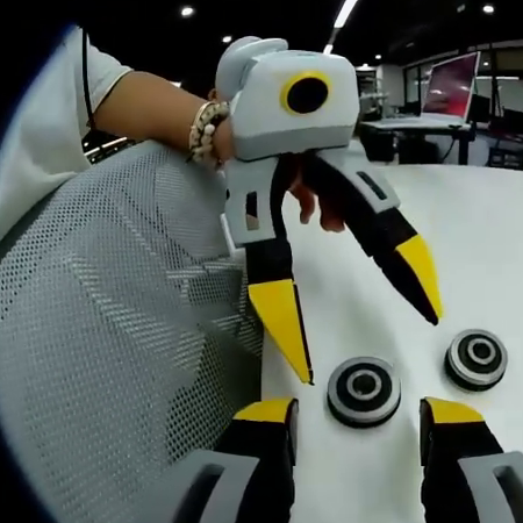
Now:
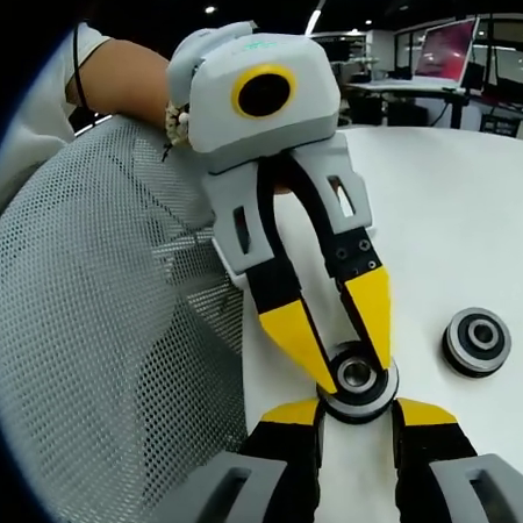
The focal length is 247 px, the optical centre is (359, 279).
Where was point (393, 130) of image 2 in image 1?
[403, 168]
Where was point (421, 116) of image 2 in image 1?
[430, 152]
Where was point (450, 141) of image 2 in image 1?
[458, 175]
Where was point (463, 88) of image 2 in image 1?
[468, 124]
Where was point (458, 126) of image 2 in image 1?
[465, 162]
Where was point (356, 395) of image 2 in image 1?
[363, 402]
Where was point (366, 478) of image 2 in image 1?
[371, 480]
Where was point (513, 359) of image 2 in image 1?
[511, 373]
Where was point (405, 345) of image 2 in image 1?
[410, 362]
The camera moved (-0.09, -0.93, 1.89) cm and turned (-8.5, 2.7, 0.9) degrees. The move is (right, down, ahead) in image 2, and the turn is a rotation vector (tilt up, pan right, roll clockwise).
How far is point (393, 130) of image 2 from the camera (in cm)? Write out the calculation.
In image 1: (403, 168)
Lens distortion: too large to triangulate
Depth by eye ≈ 47.3 cm
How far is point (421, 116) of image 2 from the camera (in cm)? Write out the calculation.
In image 1: (430, 152)
Lens distortion: too large to triangulate
Depth by eye ≈ 191.7 cm
